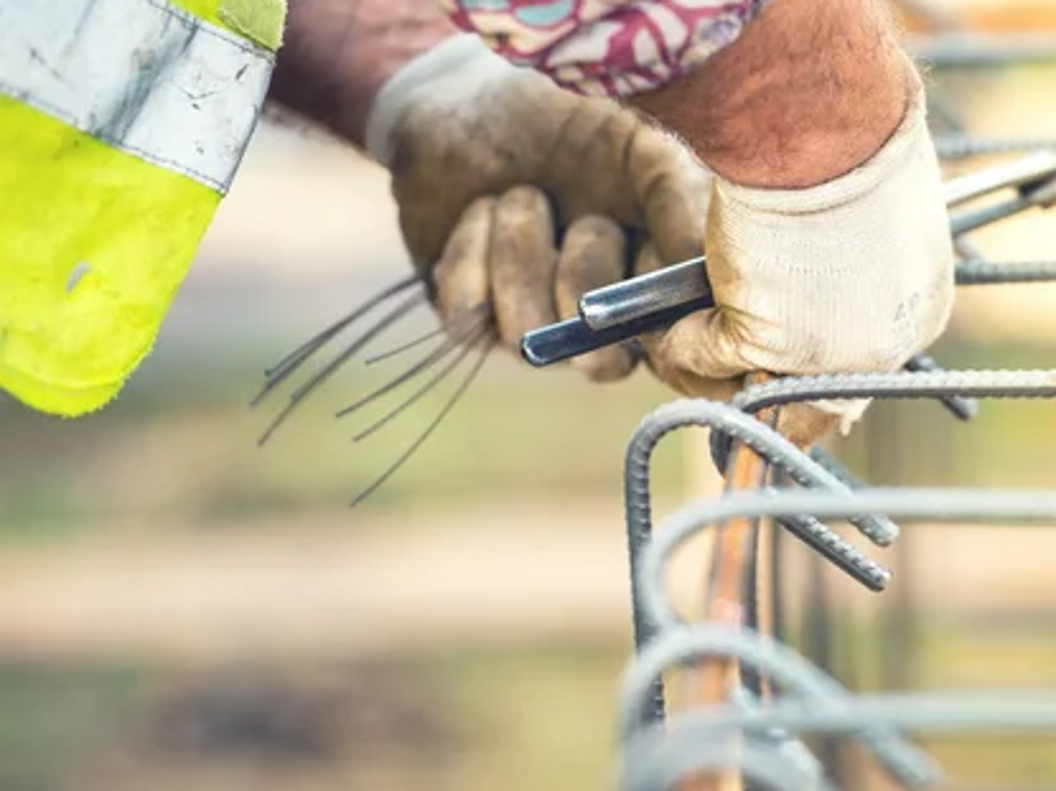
In reality, the dirty glove at x=823, y=281 is 11.4 cm wide.
The direct distance between the dirty glove at x=823, y=281 and the pliers at x=963, y=217 works out to 13.0 cm.
